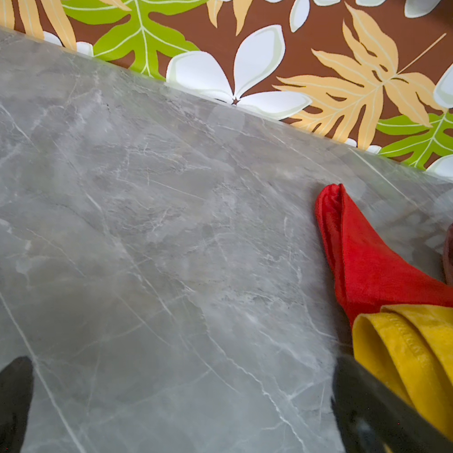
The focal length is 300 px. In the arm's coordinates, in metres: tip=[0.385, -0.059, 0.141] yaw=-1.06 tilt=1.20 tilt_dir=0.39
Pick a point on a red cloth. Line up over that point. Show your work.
Red cloth: at (374, 279)
Where the gripper would land: (115, 433)
Gap right in the image ≈ 0.223 m
Gap up in the image ≈ 0.113 m
Image right, in the arm's axes = (cos(yaw), sin(yaw)) = (cos(-1.06), sin(-1.06)) = (0.489, -0.872)
Image up, in the arm's axes = (-sin(yaw), cos(yaw)) = (0.872, 0.489)
Move = gap right × image right + gap up × image up = 0.223 × (0.489, -0.872) + 0.113 × (0.872, 0.489) = (0.208, -0.139) m
Target = tip + move = (0.385, -0.059) + (0.208, -0.139) = (0.593, -0.198) m
Distance to move = √(0.208² + (-0.139)²) = 0.250 m
Already lined up (within 0.02 m)? 0.250 ≥ 0.02, so no
